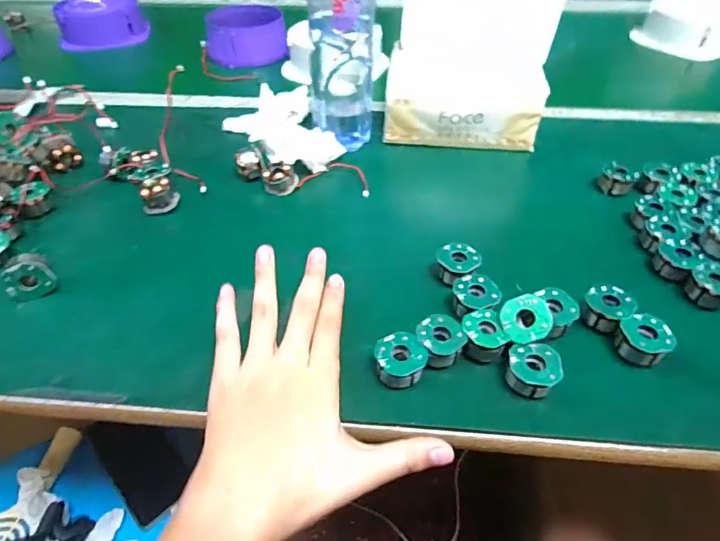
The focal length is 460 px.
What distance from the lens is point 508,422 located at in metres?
0.284

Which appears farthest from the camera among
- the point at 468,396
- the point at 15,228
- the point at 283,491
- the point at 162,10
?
the point at 162,10

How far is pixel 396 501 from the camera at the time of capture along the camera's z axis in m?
0.790

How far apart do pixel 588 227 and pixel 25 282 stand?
50.2cm

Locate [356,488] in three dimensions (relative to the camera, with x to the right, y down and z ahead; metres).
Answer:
(-0.002, 0.111, 0.232)

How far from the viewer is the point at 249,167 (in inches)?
17.68

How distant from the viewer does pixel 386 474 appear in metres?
0.239

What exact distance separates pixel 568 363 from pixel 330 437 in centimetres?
18.8

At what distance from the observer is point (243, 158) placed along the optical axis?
0.440 m

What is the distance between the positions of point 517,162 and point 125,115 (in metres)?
0.461

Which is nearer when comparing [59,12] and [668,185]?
[668,185]

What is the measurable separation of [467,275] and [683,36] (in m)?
0.663

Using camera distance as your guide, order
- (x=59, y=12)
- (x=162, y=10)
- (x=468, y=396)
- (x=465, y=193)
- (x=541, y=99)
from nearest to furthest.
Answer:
1. (x=468, y=396)
2. (x=541, y=99)
3. (x=465, y=193)
4. (x=59, y=12)
5. (x=162, y=10)

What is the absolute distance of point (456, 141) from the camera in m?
0.497

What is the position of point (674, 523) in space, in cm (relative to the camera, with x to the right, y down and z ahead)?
(58.2, 46.8, 84.4)

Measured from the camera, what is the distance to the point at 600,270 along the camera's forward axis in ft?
1.510

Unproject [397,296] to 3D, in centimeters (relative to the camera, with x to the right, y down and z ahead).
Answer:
(4.6, 3.2, 56.3)

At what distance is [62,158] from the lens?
46.6 cm

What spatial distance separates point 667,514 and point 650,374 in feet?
2.533

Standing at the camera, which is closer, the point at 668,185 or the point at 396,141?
the point at 668,185

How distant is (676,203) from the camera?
0.397 m

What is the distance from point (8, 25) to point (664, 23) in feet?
3.593
